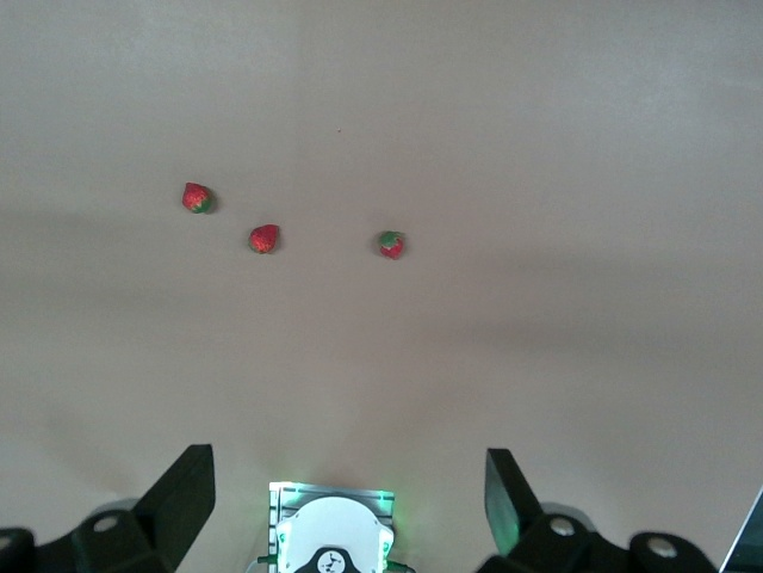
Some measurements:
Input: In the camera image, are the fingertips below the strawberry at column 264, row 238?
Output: yes
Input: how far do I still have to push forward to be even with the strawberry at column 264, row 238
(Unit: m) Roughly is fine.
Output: 0.42 meters
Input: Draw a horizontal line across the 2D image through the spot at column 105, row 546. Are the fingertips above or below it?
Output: above
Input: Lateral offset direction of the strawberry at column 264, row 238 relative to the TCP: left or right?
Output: left
